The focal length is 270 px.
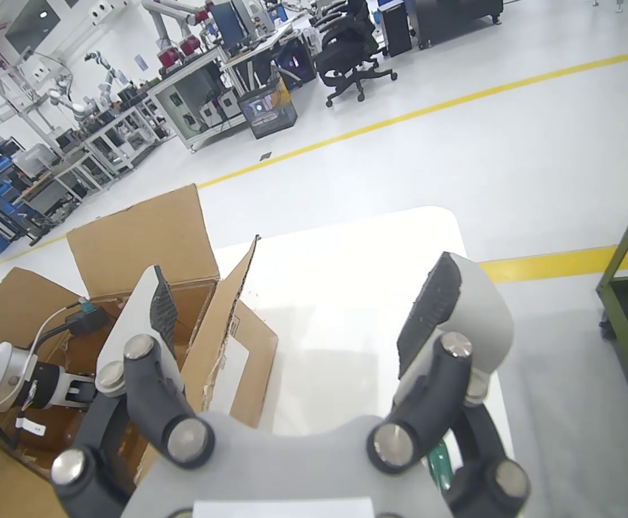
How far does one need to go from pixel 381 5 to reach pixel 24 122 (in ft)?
20.48

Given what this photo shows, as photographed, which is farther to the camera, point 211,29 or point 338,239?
point 211,29

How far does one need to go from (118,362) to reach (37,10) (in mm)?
8314

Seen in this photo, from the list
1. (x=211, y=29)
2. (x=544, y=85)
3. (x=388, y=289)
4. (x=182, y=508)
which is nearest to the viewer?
(x=182, y=508)

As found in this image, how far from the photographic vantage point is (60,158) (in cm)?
423.1

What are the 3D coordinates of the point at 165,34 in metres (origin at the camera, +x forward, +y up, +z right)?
(3.062, 2.752, -1.818)

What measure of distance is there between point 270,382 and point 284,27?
3.89 m

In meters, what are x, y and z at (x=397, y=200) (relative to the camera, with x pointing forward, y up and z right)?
(1.492, 0.306, 0.433)

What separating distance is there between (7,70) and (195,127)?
423.8 cm

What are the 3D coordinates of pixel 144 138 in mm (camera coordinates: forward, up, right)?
(4678, 2203, -3121)

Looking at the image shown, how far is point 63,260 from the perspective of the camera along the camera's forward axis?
2825 mm

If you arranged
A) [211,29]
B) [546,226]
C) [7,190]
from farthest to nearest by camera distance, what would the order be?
[7,190] > [211,29] > [546,226]

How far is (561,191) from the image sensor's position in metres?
1.14

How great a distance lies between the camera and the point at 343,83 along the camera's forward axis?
269.3 centimetres

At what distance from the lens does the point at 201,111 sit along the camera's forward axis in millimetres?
3207

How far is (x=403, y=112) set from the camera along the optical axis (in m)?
2.11

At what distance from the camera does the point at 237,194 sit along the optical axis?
2.25m

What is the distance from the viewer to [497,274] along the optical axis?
1010 mm

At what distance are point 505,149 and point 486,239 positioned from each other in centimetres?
64.7

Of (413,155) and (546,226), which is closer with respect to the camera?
(546,226)

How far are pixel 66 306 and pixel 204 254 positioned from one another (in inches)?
11.09

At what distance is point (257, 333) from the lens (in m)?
0.38

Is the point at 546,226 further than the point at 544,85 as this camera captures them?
No
